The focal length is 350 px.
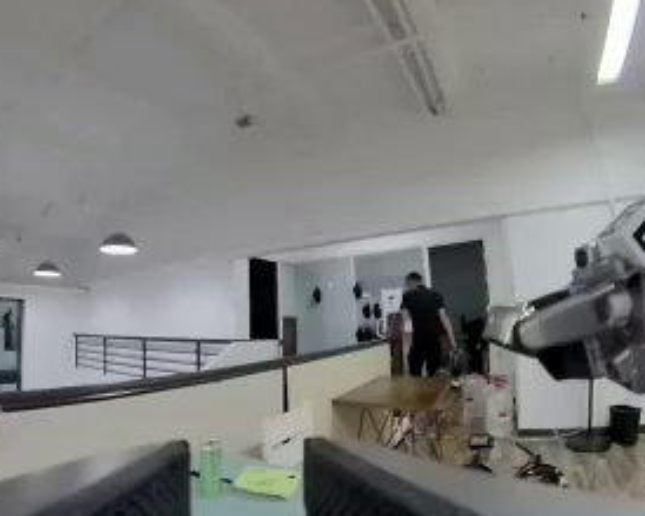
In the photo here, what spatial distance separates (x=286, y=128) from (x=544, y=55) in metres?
2.922

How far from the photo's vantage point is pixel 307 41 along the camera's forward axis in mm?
2945

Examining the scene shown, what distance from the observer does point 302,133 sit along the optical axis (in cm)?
445.5

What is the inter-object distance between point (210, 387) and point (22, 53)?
11.084 ft

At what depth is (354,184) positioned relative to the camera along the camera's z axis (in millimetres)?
4210

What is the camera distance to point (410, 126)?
399.9 cm

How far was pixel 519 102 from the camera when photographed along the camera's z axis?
11.545 feet

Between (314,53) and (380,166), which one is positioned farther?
(380,166)

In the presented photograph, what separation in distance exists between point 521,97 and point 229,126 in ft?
10.769

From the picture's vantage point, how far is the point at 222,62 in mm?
3038

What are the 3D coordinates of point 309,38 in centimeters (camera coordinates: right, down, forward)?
(-5.5, -195.9, 292.3)

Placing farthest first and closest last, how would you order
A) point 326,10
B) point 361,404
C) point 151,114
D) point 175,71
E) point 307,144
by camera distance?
point 307,144 > point 151,114 > point 175,71 > point 326,10 > point 361,404

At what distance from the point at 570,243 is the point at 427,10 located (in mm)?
2388

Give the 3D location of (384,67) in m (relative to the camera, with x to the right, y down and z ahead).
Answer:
(0.660, -1.870, 3.326)

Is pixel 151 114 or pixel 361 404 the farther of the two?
pixel 151 114

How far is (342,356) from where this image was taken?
2280 mm

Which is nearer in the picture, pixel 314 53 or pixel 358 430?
pixel 358 430

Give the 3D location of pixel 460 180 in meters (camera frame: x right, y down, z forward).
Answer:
(1.456, -0.812, 3.696)

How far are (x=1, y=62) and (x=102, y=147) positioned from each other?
67.75 inches

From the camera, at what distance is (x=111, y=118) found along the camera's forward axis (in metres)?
3.438

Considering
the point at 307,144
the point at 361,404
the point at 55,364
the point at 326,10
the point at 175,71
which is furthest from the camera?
the point at 55,364

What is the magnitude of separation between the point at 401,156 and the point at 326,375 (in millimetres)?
2825

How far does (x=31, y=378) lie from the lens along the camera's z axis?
4.891 metres
